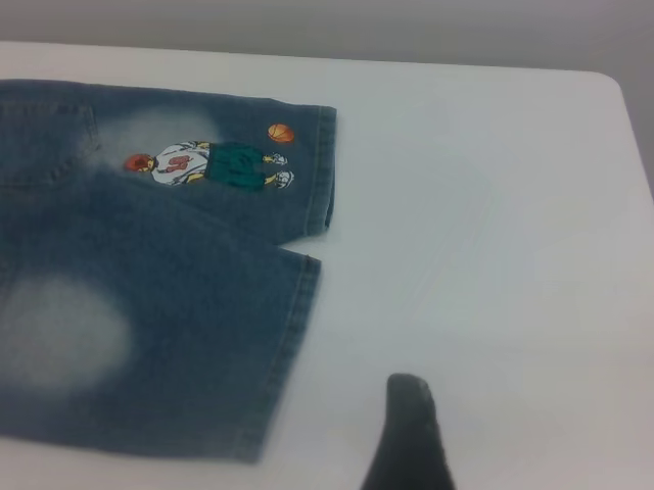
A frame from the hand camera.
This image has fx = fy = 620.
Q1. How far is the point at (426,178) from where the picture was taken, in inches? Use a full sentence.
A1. The camera is separated from the point at (426,178) by 24.2 inches.

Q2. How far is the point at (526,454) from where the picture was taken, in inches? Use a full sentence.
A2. The camera is separated from the point at (526,454) by 17.4 inches.

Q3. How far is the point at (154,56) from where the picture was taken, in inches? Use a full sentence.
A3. The camera is separated from the point at (154,56) by 30.0 inches.

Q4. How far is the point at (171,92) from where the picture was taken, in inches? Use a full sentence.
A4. The camera is separated from the point at (171,92) by 27.0 inches.

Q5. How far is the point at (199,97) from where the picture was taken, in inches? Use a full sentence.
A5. The camera is separated from the point at (199,97) by 26.6 inches.

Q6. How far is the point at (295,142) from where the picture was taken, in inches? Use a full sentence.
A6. The camera is separated from the point at (295,142) by 25.1 inches.

